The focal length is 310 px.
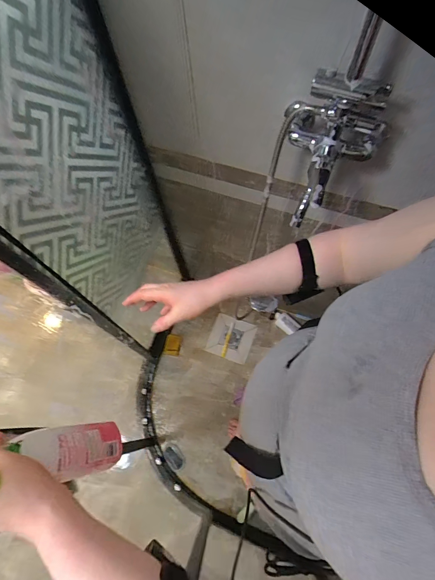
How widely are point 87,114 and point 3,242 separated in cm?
33.1

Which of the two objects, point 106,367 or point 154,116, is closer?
point 154,116

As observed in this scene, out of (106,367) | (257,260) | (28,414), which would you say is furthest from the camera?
(106,367)

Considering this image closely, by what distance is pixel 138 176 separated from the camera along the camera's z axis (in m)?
0.92

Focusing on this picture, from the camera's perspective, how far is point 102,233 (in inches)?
34.30

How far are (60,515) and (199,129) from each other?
84.4cm

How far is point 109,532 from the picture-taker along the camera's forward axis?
0.32 meters

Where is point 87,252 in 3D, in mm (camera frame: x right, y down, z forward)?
(-342, -99, 815)

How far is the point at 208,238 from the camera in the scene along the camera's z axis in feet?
4.10

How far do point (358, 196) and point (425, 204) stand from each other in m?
0.44

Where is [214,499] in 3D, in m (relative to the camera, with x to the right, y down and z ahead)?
(-0.012, 0.904, 1.336)

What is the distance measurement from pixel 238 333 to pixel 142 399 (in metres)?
0.58

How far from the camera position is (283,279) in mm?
481

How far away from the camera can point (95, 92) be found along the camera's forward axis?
0.67 m

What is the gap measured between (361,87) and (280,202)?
16.20 inches

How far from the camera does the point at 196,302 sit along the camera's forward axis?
48.5 cm

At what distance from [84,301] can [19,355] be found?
969mm

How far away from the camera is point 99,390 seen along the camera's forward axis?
4.869 ft

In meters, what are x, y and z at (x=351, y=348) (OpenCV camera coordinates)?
(0.133, 0.058, 0.307)

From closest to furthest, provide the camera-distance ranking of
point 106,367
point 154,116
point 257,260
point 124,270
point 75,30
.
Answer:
point 257,260, point 75,30, point 154,116, point 124,270, point 106,367

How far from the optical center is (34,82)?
524 millimetres

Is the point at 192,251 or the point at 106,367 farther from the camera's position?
the point at 106,367

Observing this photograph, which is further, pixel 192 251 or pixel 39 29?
pixel 192 251
